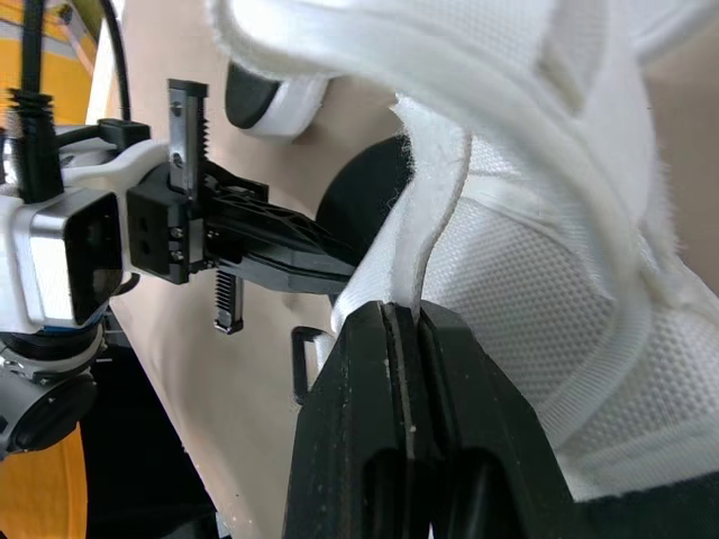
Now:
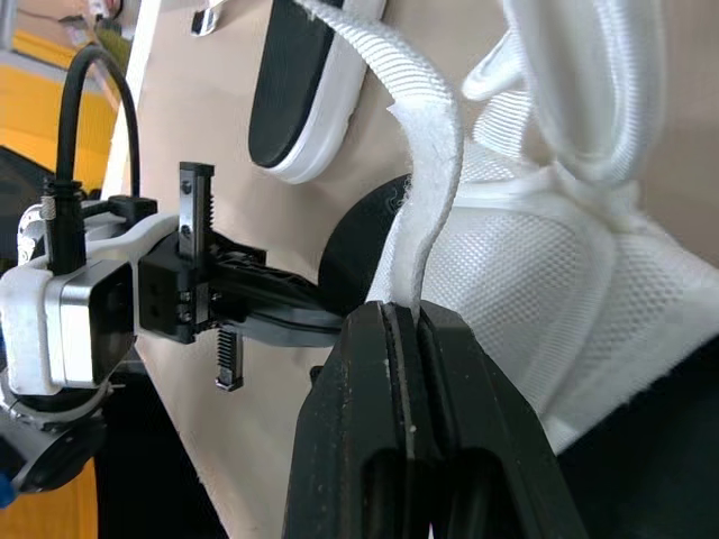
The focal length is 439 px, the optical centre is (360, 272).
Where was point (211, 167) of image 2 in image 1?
[204, 87]
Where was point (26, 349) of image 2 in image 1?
[1, 280]
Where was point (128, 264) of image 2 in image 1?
[113, 194]
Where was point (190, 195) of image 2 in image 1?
[181, 119]
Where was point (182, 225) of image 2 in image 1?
[173, 153]
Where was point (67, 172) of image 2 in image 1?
[34, 83]
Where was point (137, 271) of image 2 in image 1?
[125, 202]
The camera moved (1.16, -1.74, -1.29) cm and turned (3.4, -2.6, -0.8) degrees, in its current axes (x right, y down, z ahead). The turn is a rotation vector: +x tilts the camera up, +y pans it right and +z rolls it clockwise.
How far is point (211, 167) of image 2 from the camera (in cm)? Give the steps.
Match in image 1: (204, 87)
Lens distortion: small
With the camera's turn undone = (204, 87) rotated by (-3.4, 2.6, 0.8) degrees = (232, 117)
Parallax in y = 117 - 167 = -50 px
Pixels from centre = 117 - 272 = -155 px
Depth = (focal length * move down - pixels from centre * move ahead) / parallax = (439 * (-1.74) - (-155) * (-1.29)) / (-50) = (-763.86 - 199.95) / (-50) = -963.81 / (-50) = 19.3 cm
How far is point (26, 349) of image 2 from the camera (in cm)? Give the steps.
Match in image 1: (1, 280)
Lens distortion: small
With the camera's turn undone = (1, 280) rotated by (-3.4, 2.6, 0.8) degrees = (32, 301)
Parallax in y = 301 - 349 = -48 px
Pixels from centre = 301 - 272 = 29 px
Depth = (focal length * move down - pixels from centre * move ahead) / parallax = (439 * (-1.74) - 29 * (-1.29)) / (-48) = (-763.86 - (-37.41)) / (-48) = -726.45 / (-48) = 15.1 cm
